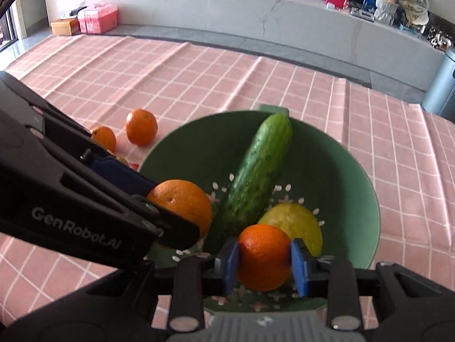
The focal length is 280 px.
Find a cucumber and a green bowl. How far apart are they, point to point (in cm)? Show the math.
Cucumber: at (244, 204), depth ~ 23.1 cm
Green bowl: at (321, 177), depth ~ 27.4 cm
Offset in the image plane ~ 7.8 cm
Depth offset = 27.4 - 23.1 = 4.3 cm
Distance = sqrt(offset in the image plane**2 + depth offset**2) = sqrt(7.8**2 + 4.3**2) = 8.9 cm
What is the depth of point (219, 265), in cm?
10.5
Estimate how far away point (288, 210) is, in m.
0.224
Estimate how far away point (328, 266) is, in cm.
10.0
